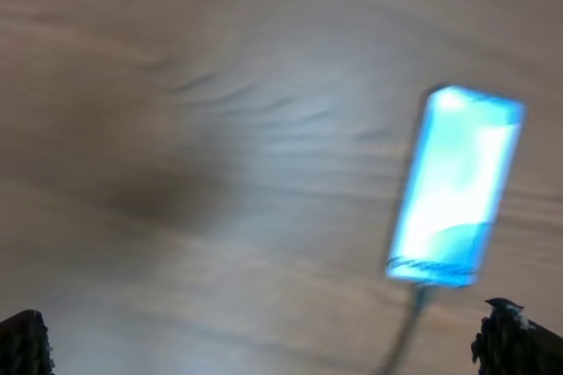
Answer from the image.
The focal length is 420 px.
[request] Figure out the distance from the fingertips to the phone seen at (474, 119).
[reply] Around 30 centimetres, I'd say.
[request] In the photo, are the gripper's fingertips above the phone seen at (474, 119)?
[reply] No.
